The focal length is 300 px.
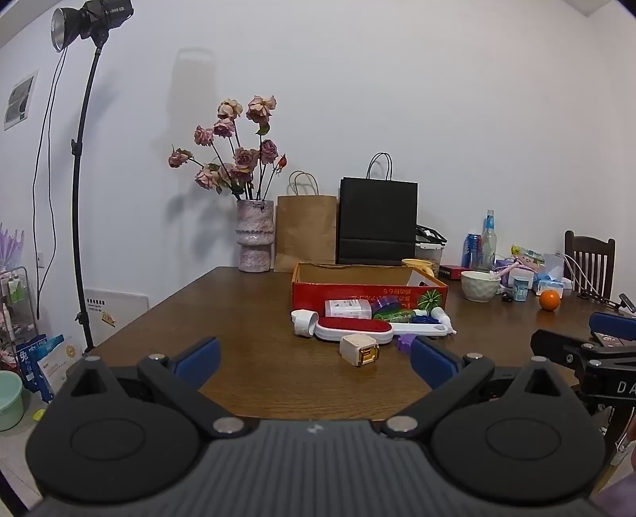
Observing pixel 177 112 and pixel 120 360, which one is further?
pixel 177 112

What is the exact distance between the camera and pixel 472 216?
103.5cm

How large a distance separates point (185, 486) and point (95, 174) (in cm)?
145.5

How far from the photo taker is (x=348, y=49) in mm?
924

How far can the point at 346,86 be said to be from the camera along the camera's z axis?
0.954 meters

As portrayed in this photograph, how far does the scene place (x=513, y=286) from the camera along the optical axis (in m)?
0.741

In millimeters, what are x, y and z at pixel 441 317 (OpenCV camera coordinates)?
(242, 100, 540)

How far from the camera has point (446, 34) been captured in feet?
2.912

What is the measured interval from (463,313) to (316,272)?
0.402 m

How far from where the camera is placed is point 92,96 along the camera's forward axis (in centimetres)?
94.5

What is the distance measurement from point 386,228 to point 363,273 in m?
0.214

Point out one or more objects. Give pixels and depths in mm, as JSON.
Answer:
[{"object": "red cardboard box", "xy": [369, 293], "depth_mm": 586}, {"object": "brown table", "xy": [247, 317], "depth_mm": 571}, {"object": "cream cube adapter", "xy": [359, 349], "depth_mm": 397}, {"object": "brown paper bag", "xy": [306, 230], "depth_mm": 992}, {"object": "white tape roll", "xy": [304, 321], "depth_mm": 481}, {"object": "white box", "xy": [347, 308], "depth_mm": 532}]

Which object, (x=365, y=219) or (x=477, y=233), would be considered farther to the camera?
(x=477, y=233)

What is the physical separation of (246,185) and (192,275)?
1.439 feet

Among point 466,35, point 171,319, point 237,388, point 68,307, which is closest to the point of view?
point 237,388

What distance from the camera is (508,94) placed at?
92.6 cm

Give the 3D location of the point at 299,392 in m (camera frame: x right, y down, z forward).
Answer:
(-0.022, 0.154, 0.337)

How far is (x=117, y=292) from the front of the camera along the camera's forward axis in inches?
43.71
